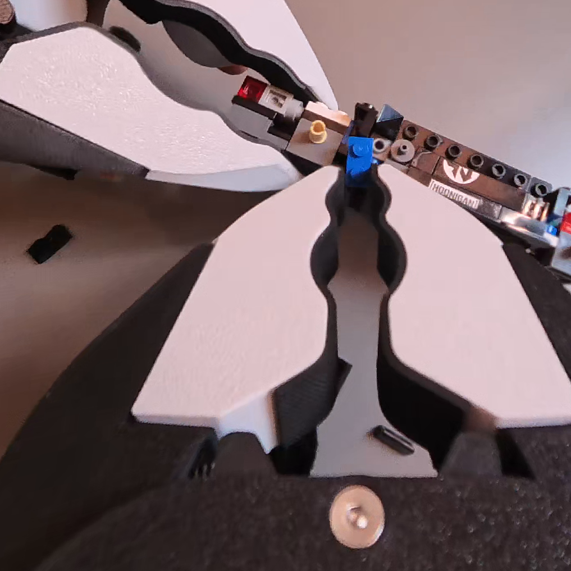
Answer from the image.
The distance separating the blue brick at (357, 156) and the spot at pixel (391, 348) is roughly 78 millimetres.
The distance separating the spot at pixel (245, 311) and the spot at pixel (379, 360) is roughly 25 millimetres.
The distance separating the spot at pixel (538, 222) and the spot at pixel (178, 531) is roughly 130 millimetres.
